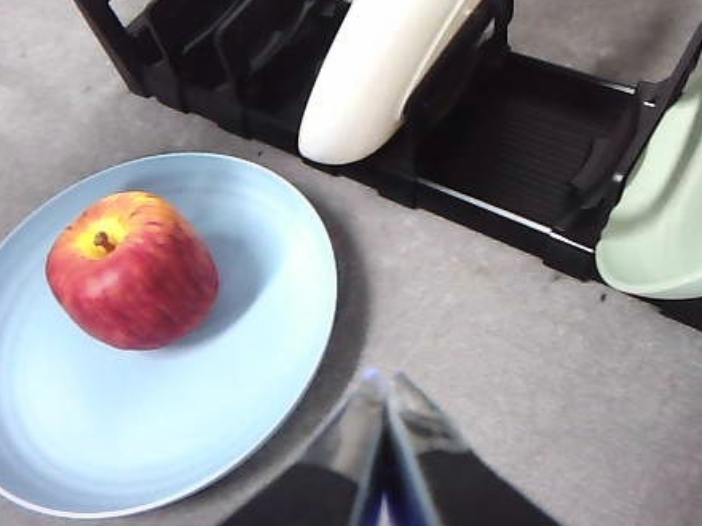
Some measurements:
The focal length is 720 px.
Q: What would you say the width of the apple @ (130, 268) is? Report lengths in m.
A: 0.073 meters
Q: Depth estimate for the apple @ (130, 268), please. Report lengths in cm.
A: 31.4 centimeters
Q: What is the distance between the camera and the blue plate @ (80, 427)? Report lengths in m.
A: 0.346 meters
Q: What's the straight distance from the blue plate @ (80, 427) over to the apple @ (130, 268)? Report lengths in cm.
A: 9.0 centimeters
